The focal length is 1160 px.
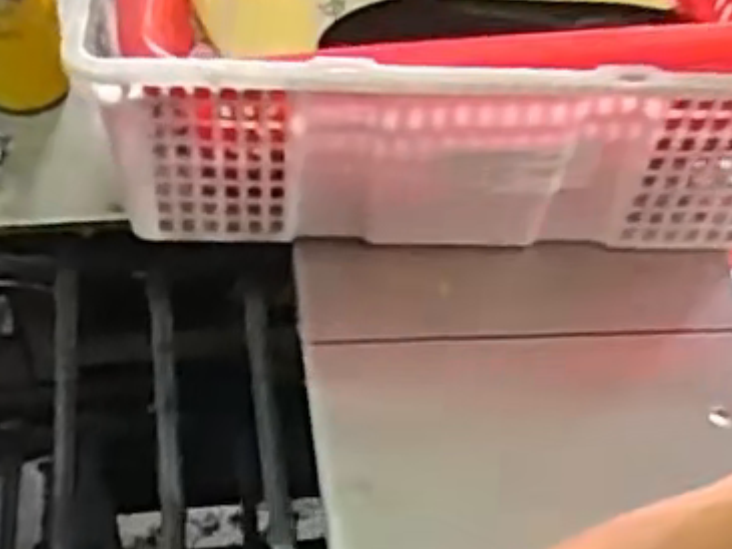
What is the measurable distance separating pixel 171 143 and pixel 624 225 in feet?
0.996

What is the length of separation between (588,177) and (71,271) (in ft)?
1.224

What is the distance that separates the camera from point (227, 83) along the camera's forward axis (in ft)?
2.126

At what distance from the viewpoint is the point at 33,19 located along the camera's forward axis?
2.615ft

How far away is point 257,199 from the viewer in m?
0.751

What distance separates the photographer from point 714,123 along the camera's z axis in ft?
2.296

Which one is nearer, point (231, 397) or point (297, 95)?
point (297, 95)

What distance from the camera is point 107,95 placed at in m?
0.667

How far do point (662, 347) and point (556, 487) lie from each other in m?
0.118

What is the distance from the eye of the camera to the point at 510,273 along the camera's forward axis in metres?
0.794

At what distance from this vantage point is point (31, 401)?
39.44 inches

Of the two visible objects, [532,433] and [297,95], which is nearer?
[297,95]

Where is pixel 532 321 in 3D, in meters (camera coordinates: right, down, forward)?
(0.107, 0.030, 0.759)

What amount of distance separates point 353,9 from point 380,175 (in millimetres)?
185

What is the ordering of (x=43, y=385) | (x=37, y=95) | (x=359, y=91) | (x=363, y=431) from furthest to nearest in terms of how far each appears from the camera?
(x=43, y=385)
(x=37, y=95)
(x=363, y=431)
(x=359, y=91)

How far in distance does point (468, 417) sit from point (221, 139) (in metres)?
0.244

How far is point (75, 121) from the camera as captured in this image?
0.835 meters

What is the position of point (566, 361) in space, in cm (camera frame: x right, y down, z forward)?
(13.0, 5.6, 76.3)

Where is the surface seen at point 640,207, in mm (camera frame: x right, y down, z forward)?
(178, -44, 763)

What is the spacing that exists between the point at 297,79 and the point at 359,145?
0.247 feet

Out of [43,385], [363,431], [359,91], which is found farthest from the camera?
[43,385]

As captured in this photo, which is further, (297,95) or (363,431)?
(363,431)

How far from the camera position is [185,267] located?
84.6 cm
